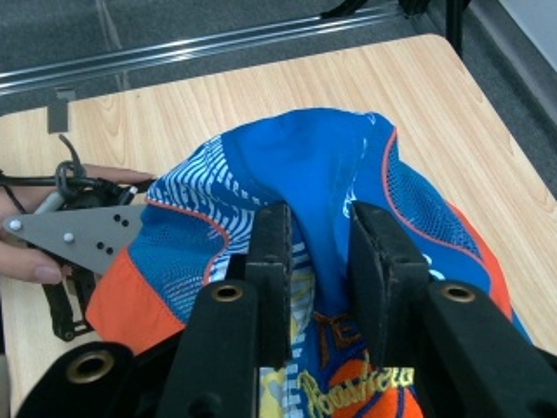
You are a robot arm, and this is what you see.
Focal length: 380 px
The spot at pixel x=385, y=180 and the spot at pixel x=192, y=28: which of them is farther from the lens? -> the spot at pixel x=192, y=28
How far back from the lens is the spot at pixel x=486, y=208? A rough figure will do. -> 43 cm
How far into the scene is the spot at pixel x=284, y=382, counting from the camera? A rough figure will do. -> 11 cm
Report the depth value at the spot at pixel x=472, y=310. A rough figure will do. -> 6 cm
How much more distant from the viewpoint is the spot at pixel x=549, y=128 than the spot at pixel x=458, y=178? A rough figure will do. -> 86 cm
